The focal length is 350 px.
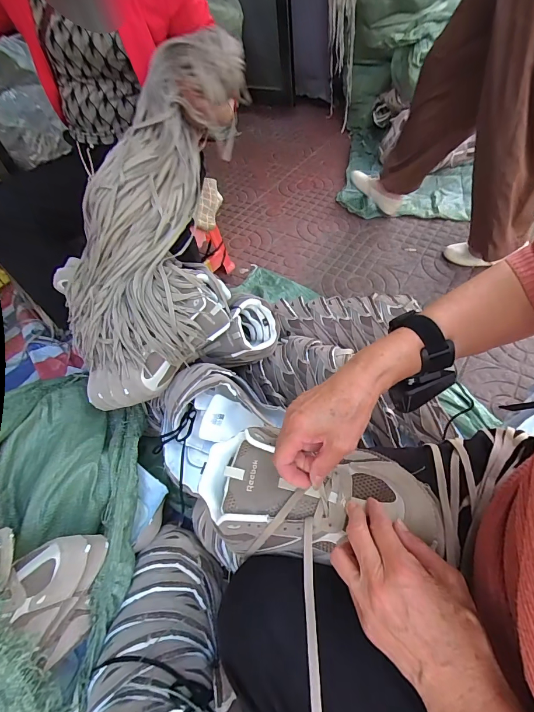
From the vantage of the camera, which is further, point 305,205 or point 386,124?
point 386,124

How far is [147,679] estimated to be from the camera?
449mm

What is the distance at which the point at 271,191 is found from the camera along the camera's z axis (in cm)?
149.6

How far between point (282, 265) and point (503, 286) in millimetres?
936

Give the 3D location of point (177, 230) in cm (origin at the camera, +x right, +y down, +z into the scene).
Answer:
(-16.6, -23.5, 64.6)

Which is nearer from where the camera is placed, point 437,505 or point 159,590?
point 437,505

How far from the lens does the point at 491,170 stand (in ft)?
3.151

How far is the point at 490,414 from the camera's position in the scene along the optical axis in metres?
0.782

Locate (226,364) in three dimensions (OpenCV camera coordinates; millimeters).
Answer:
(-86, 18, 743)

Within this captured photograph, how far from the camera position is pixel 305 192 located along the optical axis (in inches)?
58.65

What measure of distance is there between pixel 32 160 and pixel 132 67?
433 mm

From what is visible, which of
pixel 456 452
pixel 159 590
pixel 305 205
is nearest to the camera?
pixel 456 452

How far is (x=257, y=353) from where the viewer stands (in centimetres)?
71.3

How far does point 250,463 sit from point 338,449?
0.111m

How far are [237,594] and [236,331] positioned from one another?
16.16 inches

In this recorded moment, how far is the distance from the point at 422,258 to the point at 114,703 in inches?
50.88

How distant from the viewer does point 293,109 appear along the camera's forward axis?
1.888m

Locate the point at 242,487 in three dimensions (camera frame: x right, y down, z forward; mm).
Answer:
(-26, 139, 372)

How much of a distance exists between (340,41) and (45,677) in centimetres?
219.6

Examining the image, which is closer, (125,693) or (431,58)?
(125,693)

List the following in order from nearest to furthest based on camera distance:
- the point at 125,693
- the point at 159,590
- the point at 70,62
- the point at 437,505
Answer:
1. the point at 437,505
2. the point at 125,693
3. the point at 159,590
4. the point at 70,62

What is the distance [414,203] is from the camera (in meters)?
1.349

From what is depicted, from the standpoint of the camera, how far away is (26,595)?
18.34 inches
